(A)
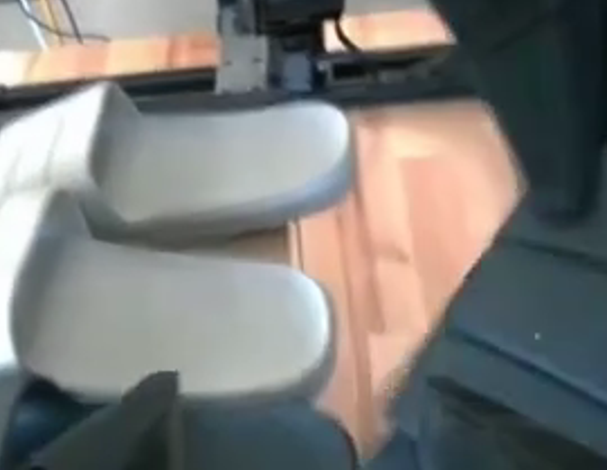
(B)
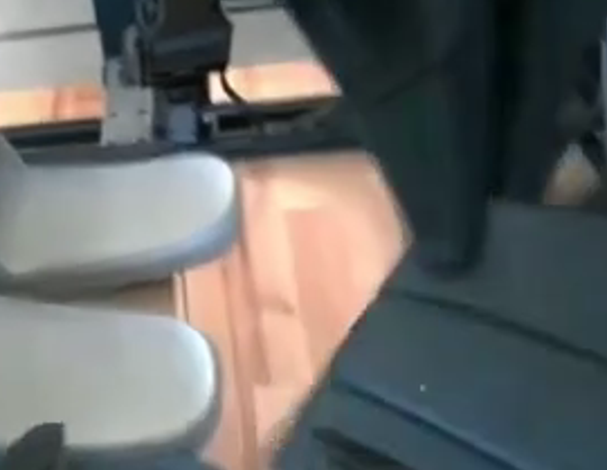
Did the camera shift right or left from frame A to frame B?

Right.

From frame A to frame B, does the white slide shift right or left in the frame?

Left.

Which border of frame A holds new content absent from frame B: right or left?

Left.

